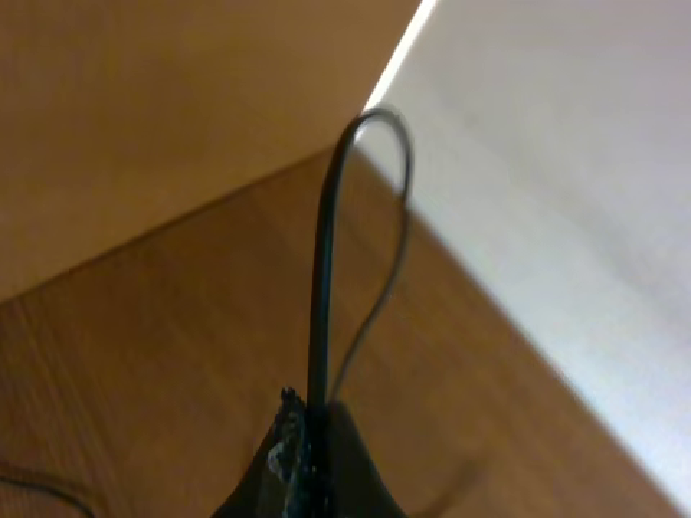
Query: Determine the distance from the surface at 45,476 to the surface at 493,468.
Result: In the real scene, the surface at 45,476 and the surface at 493,468 are separated by 13.2 inches, point to point.
Query: depth of the surface at 45,476
Result: The estimated depth of the surface at 45,476 from the camera is 11.0 inches.
Query: Please identify which of the surface at 111,333 and the surface at 544,266 is nearest the camera.
Result: Between the surface at 544,266 and the surface at 111,333, the nearer to the camera turns out to be the surface at 111,333.
Query: How much is the distance from the surface at 544,266 to the surface at 163,384?
Result: The surface at 544,266 and the surface at 163,384 sit about 13.6 inches from each other.
Query: I'd like the distance from the camera to the surface at 163,384.
Result: Along the camera's viewing axis, the surface at 163,384 is 13.0 inches out.
Query: From this vantage point, how far off is the surface at 493,131?
Result: The range from the camera to the surface at 493,131 is 16.4 inches.
Query: quick q: the surface at 662,130 under 7 inches from the cam? True or false?
Result: false
Query: What depth would a depth sensor at the camera report for the surface at 493,468?
Result: The surface at 493,468 sits 15.7 inches from the camera.
